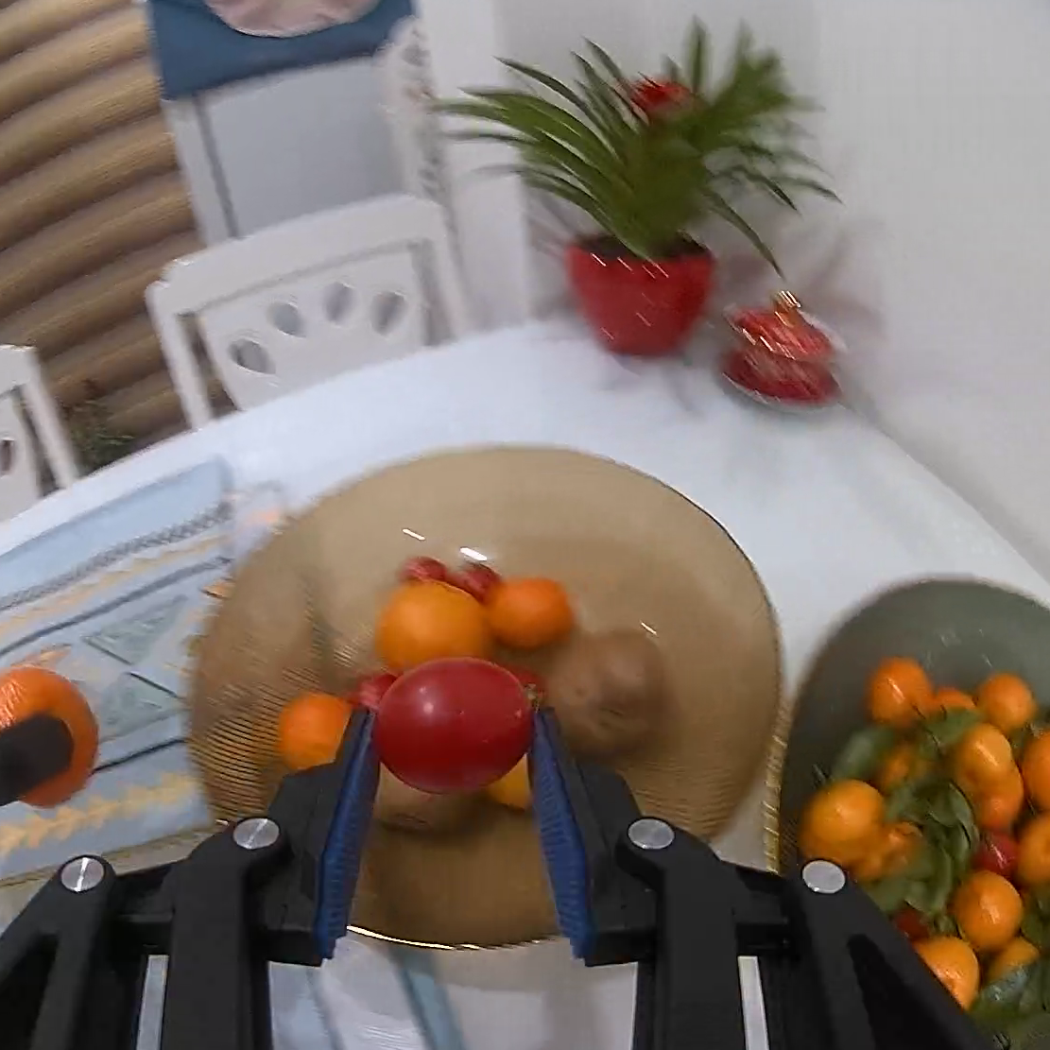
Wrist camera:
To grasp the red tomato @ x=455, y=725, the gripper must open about 3 cm.
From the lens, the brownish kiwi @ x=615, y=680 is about 24 cm away.
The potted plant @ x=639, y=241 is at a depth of 47 cm.
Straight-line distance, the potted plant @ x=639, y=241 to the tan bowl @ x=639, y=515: 33 cm.
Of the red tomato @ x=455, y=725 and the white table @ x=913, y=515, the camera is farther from the white table.
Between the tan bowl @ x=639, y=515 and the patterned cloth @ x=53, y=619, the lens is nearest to the tan bowl.
